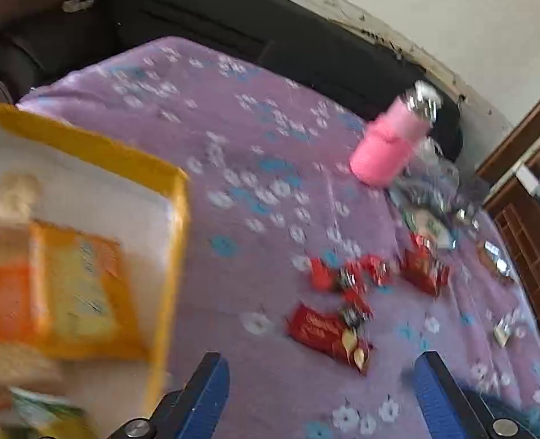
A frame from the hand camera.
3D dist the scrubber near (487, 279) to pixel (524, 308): Not in view
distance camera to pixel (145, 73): 16.4in
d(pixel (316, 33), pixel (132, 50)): 36.8in
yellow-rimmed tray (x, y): (171, 258)
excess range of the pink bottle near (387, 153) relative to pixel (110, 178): 7.6in
